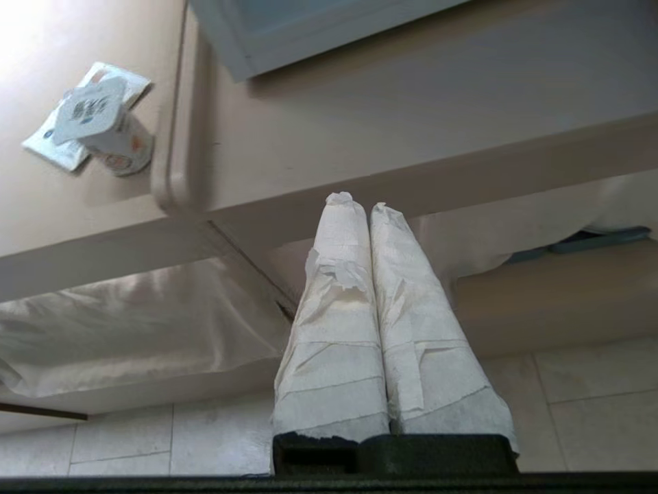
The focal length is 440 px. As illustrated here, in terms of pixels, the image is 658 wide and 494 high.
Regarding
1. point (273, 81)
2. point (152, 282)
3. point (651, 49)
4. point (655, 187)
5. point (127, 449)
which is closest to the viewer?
point (651, 49)

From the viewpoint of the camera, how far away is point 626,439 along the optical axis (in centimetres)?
94.1

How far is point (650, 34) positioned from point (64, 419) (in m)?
1.42

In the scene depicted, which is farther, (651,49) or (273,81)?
(273,81)

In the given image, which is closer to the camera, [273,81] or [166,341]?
[273,81]

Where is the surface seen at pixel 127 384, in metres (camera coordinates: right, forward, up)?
(-0.404, 0.887, -0.274)

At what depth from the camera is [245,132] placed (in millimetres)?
396

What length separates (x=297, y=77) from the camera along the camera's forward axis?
406 millimetres

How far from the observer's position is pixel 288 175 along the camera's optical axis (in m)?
0.36

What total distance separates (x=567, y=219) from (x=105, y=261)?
607 mm

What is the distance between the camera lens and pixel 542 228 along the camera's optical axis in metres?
0.67

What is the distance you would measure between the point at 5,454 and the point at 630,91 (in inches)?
66.03

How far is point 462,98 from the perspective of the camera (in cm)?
35.2

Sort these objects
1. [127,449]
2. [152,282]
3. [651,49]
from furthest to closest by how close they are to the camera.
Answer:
1. [127,449]
2. [152,282]
3. [651,49]

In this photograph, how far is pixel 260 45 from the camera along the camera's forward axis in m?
0.38

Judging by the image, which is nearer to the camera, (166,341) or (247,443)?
(166,341)

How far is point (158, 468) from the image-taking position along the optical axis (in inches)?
46.29

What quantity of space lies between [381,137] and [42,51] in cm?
46.2

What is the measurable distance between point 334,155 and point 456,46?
0.14 m

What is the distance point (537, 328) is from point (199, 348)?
0.64 m

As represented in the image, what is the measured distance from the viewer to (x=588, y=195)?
23.93 inches

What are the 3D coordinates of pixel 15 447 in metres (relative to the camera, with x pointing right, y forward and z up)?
(-0.918, 1.295, -0.585)

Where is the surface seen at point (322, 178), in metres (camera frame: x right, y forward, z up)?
(-0.006, 0.354, 0.054)
